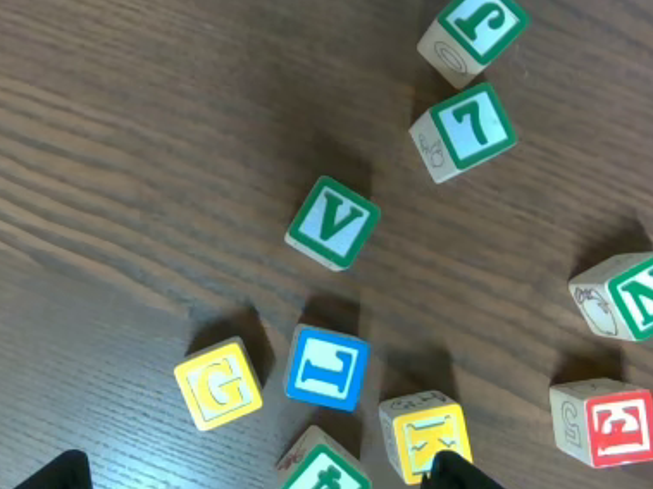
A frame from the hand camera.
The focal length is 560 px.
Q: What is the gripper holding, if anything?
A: Nothing, it is open
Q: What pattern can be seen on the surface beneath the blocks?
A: Wood grain lines
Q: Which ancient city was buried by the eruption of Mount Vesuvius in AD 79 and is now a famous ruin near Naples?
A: Pompeii
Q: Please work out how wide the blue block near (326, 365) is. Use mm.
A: Close to 33 mm.
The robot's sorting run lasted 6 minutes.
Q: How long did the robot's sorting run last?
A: The sorting run lasted 6 minutes.
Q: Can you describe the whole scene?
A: Several toy blocks with coloured, framed letters or numbers are scattered over a brown wooden surface. Their faces are green, yellow, blue and red, and some are cut off by the edges of the photo. Two dark gripper fingertips show along the bottom.
